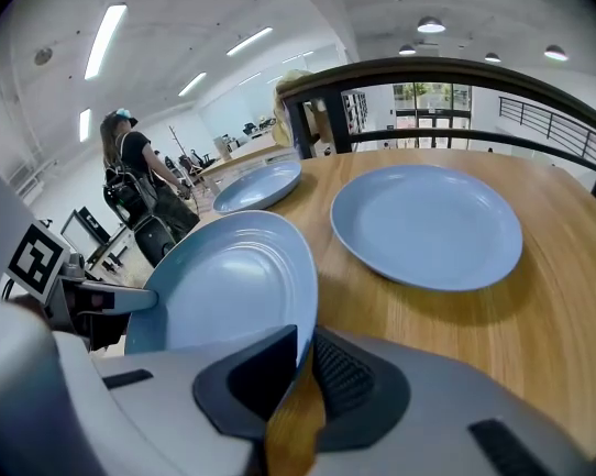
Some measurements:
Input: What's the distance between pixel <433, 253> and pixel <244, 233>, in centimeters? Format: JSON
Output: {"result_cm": 22.1}
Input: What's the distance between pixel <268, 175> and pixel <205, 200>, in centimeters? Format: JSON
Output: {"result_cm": 337.9}
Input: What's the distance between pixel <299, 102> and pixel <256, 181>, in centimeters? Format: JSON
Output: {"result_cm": 34.3}
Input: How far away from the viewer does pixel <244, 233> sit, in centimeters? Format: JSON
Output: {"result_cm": 19.2}
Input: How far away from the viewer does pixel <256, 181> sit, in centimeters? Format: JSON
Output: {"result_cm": 46.6}
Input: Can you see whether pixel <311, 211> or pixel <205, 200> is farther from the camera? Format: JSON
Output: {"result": "pixel <205, 200>"}
